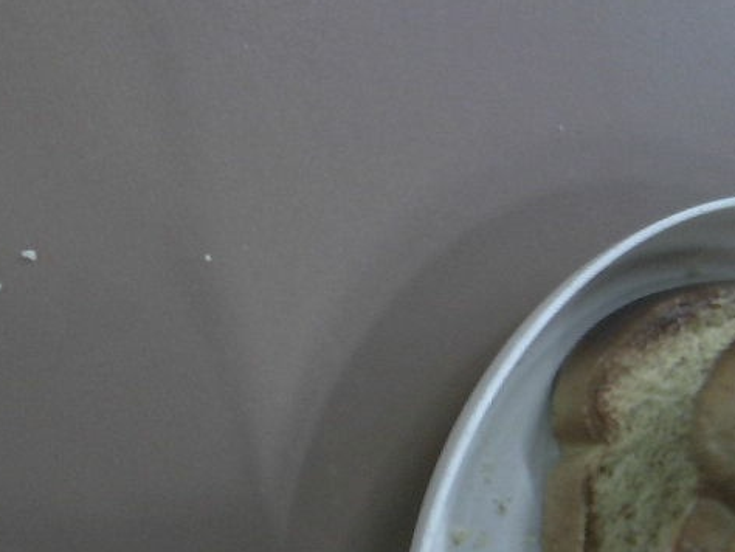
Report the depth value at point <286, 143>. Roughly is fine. The camera is 0.16 m from point <286, 143>.
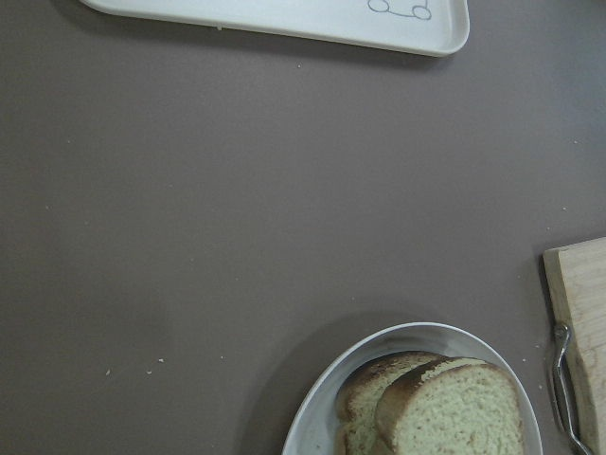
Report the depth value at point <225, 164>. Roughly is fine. The camera is 0.28 m from point <225, 164>.
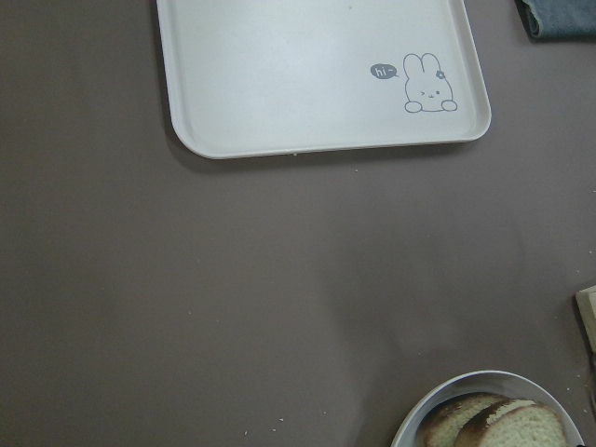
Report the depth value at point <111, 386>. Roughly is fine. The camera is 0.30 m from point <111, 386>.
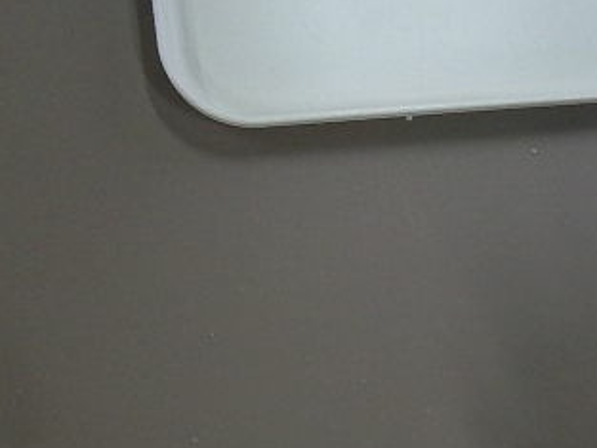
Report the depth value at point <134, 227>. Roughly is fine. The camera is 0.34 m from point <134, 227>.
